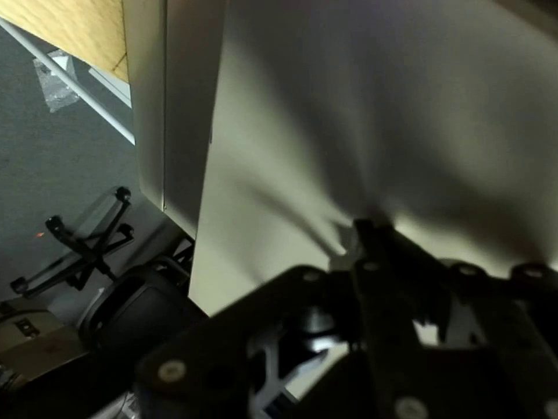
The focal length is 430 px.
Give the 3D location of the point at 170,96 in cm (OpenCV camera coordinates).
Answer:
(-8.0, -8.3, 31.6)

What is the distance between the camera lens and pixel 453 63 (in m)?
0.111

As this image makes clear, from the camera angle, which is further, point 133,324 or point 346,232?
point 133,324

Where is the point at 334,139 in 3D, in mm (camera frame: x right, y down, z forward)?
(20, -26, 154)

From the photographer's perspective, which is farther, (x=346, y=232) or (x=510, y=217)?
(x=346, y=232)

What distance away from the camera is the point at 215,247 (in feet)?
0.928

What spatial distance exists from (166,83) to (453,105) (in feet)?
0.782

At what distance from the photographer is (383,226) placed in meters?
0.165

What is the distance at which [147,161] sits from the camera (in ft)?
1.350

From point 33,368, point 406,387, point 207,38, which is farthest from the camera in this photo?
point 33,368

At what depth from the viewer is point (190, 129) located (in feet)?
1.070

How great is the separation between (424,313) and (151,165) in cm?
33.6

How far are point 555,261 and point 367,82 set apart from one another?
0.079 m

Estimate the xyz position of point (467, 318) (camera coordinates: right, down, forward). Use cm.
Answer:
(4.3, 2.5, 9.6)

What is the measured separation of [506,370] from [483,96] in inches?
2.75

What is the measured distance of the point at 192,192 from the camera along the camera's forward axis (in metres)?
0.387

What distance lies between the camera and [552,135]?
0.350 ft

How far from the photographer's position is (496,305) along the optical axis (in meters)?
0.099

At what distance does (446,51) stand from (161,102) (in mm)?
261

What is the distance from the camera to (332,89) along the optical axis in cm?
14.1

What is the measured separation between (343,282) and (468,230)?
0.049 meters

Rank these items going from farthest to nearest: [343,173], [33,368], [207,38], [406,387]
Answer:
[33,368] → [207,38] → [343,173] → [406,387]

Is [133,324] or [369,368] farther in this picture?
[133,324]
